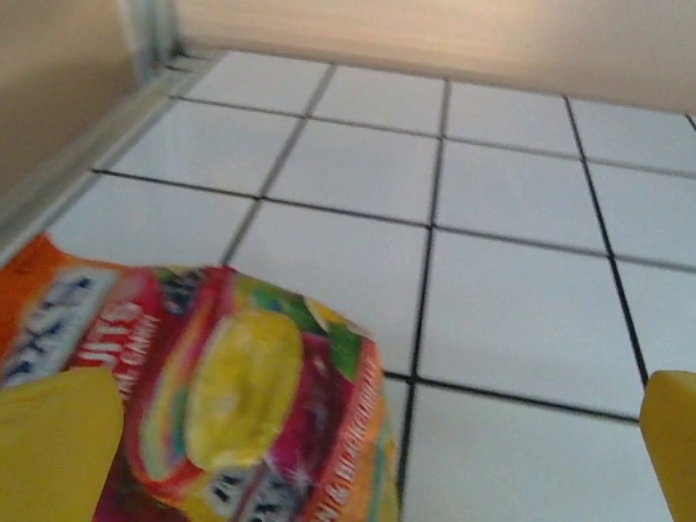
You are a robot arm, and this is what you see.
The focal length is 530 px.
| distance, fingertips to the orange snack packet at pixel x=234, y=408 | 7.8 centimetres. |
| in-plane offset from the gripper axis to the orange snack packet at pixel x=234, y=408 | 4.2 centimetres left; 5.0 centimetres down. |
